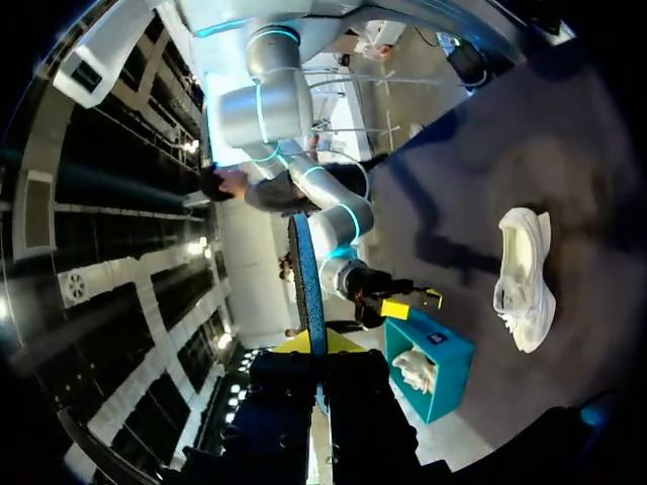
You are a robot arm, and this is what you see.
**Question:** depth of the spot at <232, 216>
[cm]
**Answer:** 602.9 cm

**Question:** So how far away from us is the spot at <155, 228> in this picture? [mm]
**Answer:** 3583 mm

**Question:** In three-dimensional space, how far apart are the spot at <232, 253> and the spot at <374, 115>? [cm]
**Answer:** 549.5 cm

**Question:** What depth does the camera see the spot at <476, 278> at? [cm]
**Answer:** 44.9 cm

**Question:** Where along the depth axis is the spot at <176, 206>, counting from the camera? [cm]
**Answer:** 438.2 cm

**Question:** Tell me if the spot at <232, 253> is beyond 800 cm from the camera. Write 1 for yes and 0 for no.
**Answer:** 0

